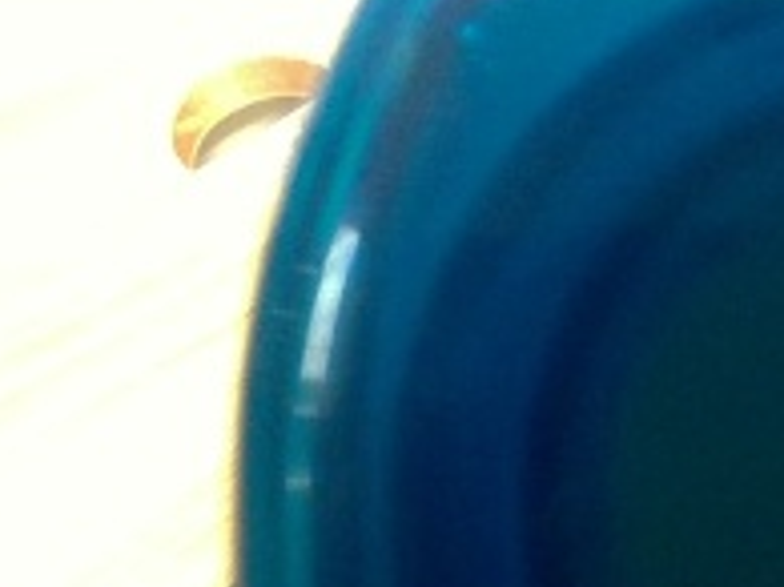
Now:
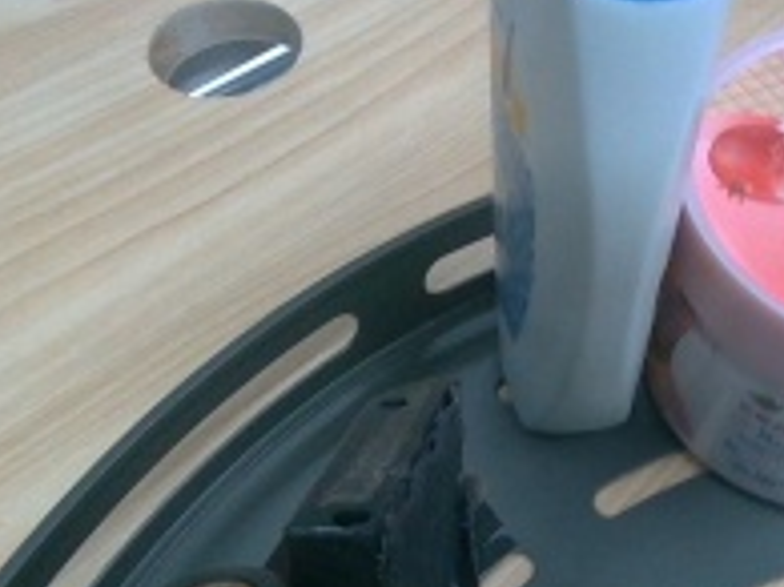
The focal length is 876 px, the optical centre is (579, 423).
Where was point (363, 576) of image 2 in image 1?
on the gripper
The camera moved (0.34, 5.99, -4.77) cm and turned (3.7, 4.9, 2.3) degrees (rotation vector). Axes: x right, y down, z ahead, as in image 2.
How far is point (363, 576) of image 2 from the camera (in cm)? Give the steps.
Same point in image 1: it moves with the camera, so can't triangulate
Depth ~ 7.5 cm
